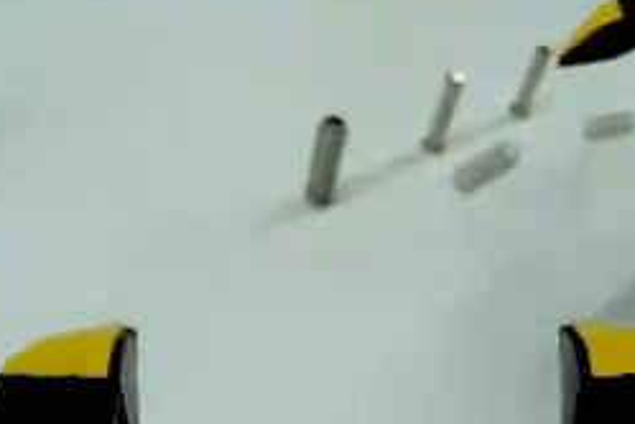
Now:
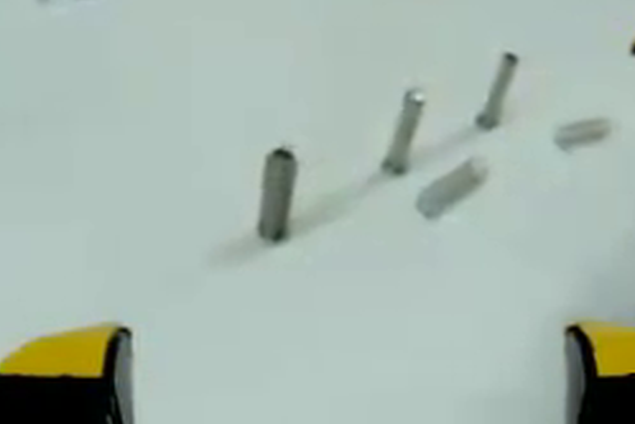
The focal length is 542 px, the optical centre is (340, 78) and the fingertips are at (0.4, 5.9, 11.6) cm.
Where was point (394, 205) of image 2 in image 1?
[431, 180]
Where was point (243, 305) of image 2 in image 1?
[285, 265]
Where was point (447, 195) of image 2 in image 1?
[482, 174]
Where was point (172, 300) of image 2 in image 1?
[209, 265]
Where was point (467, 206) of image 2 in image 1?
[499, 186]
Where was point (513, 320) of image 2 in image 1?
[537, 308]
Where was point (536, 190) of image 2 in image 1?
[565, 176]
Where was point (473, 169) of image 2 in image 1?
[505, 152]
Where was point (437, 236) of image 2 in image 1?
[470, 214]
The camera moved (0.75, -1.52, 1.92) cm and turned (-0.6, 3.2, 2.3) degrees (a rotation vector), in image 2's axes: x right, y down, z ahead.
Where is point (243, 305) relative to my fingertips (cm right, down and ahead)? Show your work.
Same point in image 1: (285, 265)
Lens distortion: too large to triangulate
Depth ≈ 24.1 cm
Right of the camera ≈ -4.6 cm
Down from the camera ≈ 10.8 cm
From the fingertips = (right, down, depth) − fingertips = (-4.6, 10.8, 24.1) − (0.4, 5.9, 11.6) = (-5.0, 4.9, 12.5) cm
Between the fingers? no
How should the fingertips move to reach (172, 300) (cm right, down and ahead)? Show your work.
Same point in image 1: (209, 265)
Lens distortion: too large to triangulate
Depth ≈ 23.6 cm
Right of the camera ≈ -8.1 cm
Down from the camera ≈ 10.6 cm
From the fingertips = (right, down, depth) − fingertips = (-8.1, 10.6, 23.6) − (0.4, 5.9, 11.6) = (-8.5, 4.7, 12.0) cm
Between the fingers? no
